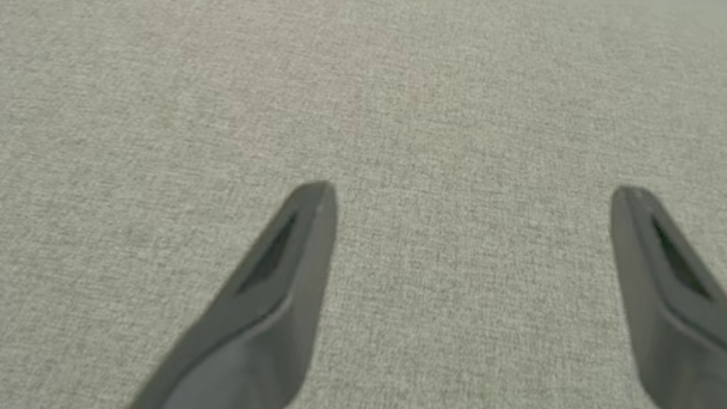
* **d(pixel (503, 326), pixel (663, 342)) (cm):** 13.9
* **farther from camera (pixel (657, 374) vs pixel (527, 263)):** pixel (527, 263)
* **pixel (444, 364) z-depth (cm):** 20.5
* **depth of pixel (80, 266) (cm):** 22.1
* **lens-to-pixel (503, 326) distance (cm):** 21.5
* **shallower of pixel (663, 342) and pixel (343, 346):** pixel (663, 342)
